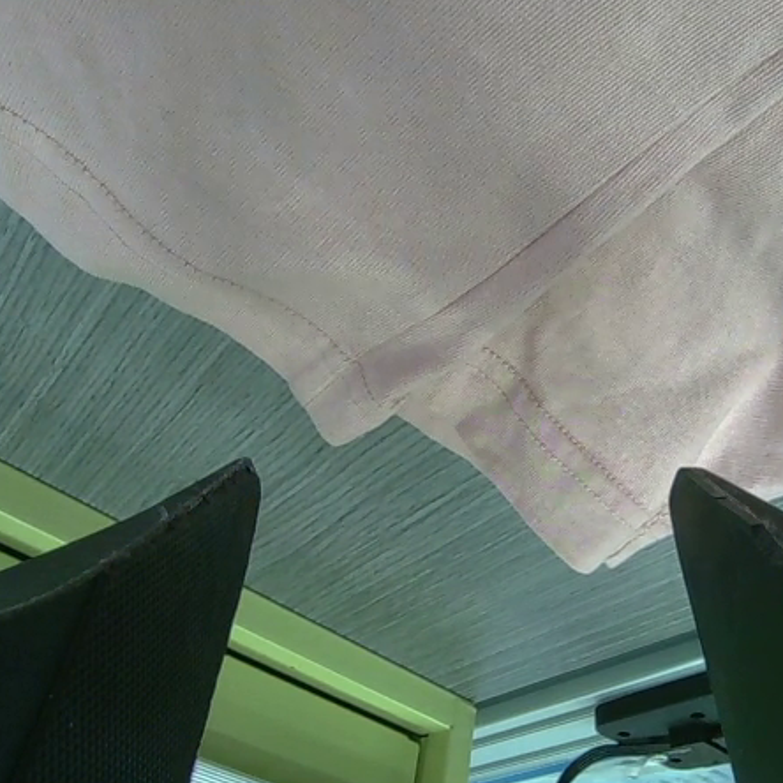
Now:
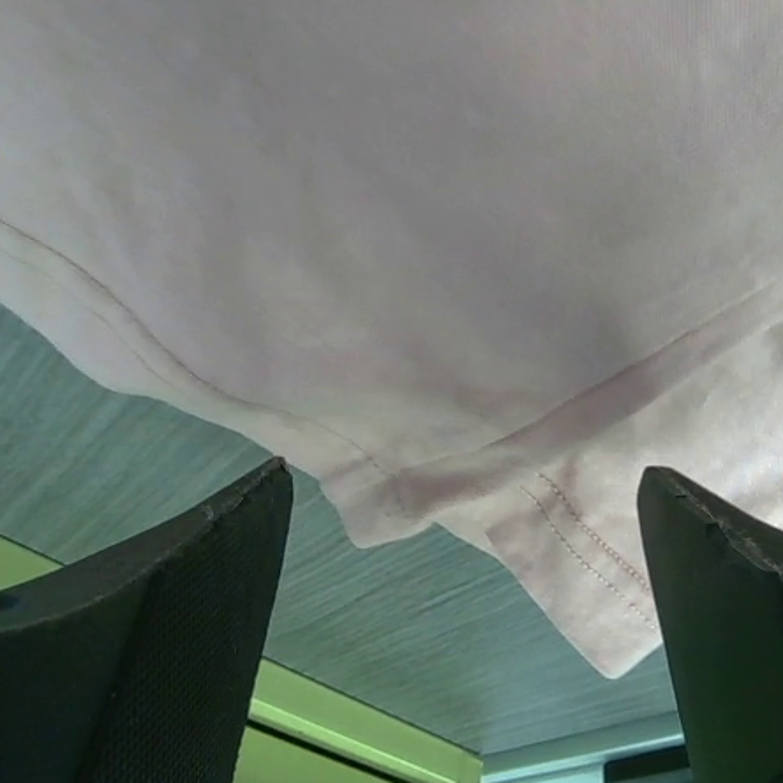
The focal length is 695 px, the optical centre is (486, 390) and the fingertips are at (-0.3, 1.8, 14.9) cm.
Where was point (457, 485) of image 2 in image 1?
[418, 359]
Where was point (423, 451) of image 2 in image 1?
[383, 326]
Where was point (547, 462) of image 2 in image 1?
[499, 324]
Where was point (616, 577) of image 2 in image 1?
[580, 466]
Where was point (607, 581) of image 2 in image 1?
[571, 470]
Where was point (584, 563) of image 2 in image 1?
[548, 451]
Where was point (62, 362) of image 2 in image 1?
[49, 254]
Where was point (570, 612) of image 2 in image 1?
[536, 502]
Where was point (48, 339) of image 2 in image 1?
[33, 225]
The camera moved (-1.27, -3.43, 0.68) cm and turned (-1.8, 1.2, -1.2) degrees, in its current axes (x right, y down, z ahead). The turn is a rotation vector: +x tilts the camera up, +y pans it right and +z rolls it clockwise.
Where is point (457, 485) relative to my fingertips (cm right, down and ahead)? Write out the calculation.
In image 1: (418, 359)
Lens distortion: small
Corrected for the turn = (418, 359) rotated by (1.8, -1.2, 1.2) degrees = (404, 335)
Parallax in y = 335 - 485 = -150 px
Pixels from centre = 335 - 390 = -55 px
Depth = (focal length * move down - pixels from centre * move ahead) / parallax = (695 * (-3.43) - (-55) * 0.68) / (-150) = (-2383.85 - (-37.4)) / (-150) = -2346.45 / (-150) = 15.6 cm
Right of the camera = (x - centre x) * depth / focal length = (457 - 486) * 15.6 / 695 = -0.7 cm
Down from the camera = (y - centre y) * depth / focal length = (485 - 390) * 15.6 / 695 = 2.1 cm
From the fingertips = (right, down, depth) - fingertips = (-0.7, 2.1, 15.6) - (-0.3, 1.8, 14.9) = (-0.4, 0.3, 0.7) cm
Between the fingers? yes
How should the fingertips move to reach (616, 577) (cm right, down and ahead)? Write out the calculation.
In image 1: (580, 466)
Lens distortion: small
Corrected for the turn = (580, 466) rotated by (1.8, -1.2, 1.2) degrees = (564, 446)
Parallax in y = 446 - 577 = -131 px
Pixels from centre = 446 - 390 = 56 px
Depth = (focal length * move down - pixels from centre * move ahead) / parallax = (695 * (-3.43) - 56 * 0.68) / (-131) = (-2383.85 - 38.08) / (-131) = -2421.93 / (-131) = 18.5 cm
Right of the camera = (x - centre x) * depth / focal length = (616 - 486) * 18.5 / 695 = 3.5 cm
Down from the camera = (y - centre y) * depth / focal length = (577 - 390) * 18.5 / 695 = 5.0 cm
From the fingertips = (right, down, depth) - fingertips = (3.5, 5.0, 18.5) - (-0.3, 1.8, 14.9) = (3.8, 3.2, 3.6) cm
Between the fingers? no
